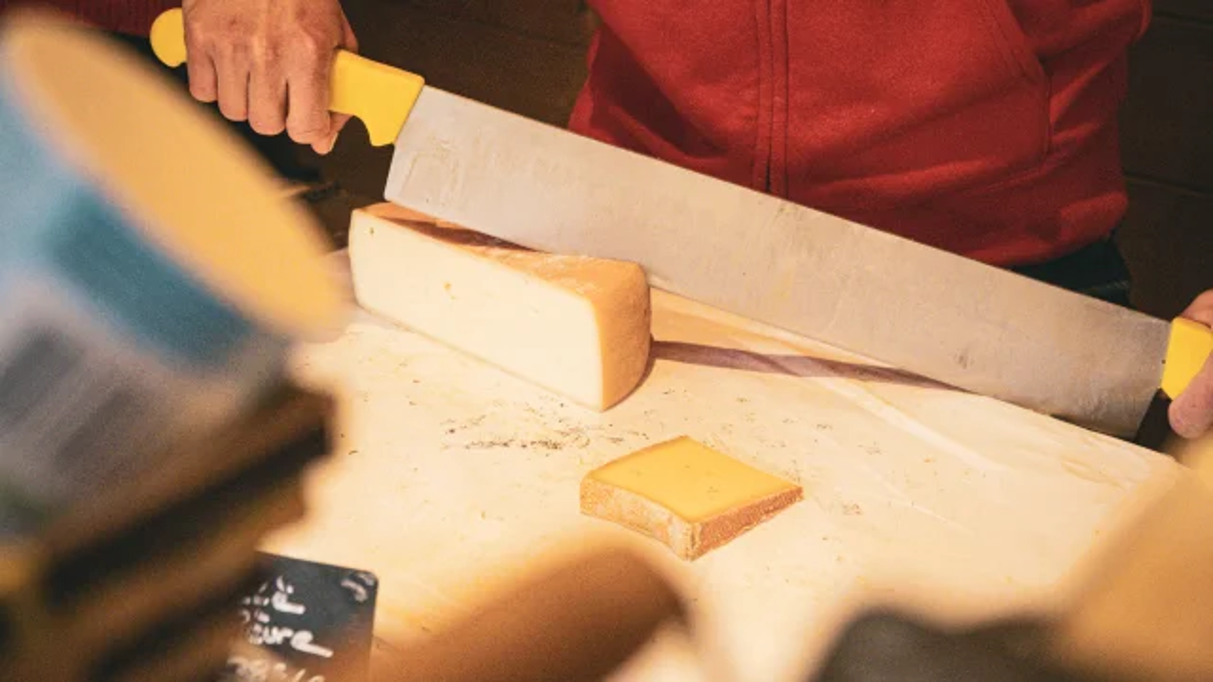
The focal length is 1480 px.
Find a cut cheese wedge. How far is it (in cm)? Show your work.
Location: (508, 302)
Opposite edges: (349, 245), (645, 355)
Size in the image = sqrt((645 - 349)^2 + (355 - 245)^2) = 316 px
True size ≈ 15.0 cm
Depth = focal length * true size / size in the image = 1480 * 15.0 / 316 = 70.3 cm
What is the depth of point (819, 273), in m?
0.68
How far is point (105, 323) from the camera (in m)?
0.61
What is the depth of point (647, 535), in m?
0.62
